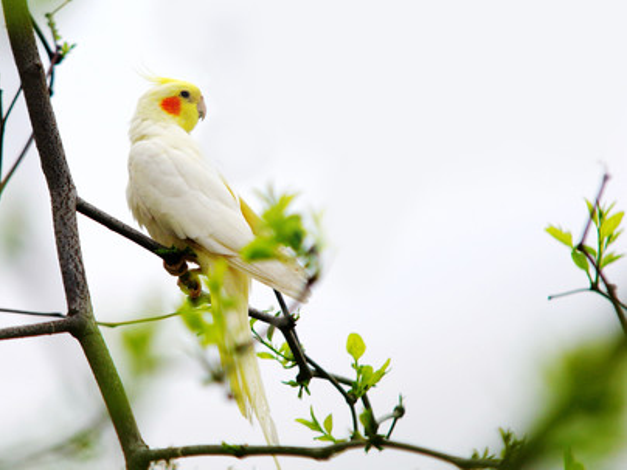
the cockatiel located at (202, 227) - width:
7.4 cm.
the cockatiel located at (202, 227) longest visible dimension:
30.0 cm.
